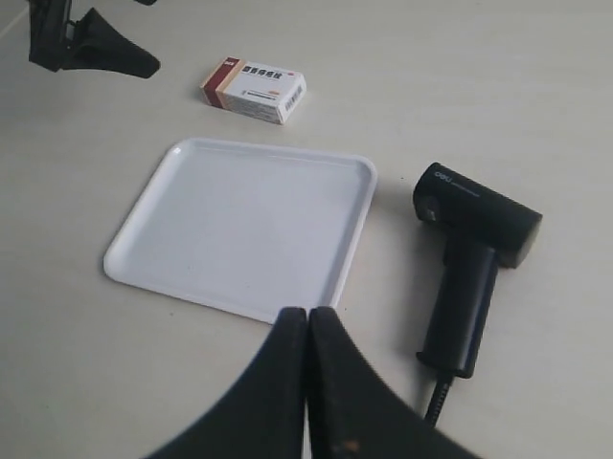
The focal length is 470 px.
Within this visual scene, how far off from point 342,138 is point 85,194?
31.8cm

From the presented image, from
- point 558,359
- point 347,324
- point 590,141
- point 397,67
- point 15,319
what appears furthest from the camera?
point 397,67

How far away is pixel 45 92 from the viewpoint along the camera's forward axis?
2.370ft

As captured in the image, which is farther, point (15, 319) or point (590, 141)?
point (15, 319)

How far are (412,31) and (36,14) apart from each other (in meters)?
0.424

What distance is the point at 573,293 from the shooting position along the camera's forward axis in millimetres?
372

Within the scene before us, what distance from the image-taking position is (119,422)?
41.0 centimetres

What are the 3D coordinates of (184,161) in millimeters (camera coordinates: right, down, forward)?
(-145, -60, 566)

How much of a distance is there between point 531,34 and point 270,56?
315 millimetres

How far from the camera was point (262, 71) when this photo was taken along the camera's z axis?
57.8 cm

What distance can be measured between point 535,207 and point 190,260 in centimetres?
33.1

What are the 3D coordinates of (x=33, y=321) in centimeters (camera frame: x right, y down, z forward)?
(-28.2, 11.4, 49.3)

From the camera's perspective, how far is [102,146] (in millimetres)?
618

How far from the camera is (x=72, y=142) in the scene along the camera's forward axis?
638 millimetres

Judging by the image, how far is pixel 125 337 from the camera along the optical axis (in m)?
0.454

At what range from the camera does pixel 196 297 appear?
17.82 inches

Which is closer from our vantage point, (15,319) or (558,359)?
(558,359)

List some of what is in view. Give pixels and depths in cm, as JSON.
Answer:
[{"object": "tray", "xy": [240, 225], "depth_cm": 49.1}, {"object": "scanner", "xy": [474, 259], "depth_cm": 36.4}]
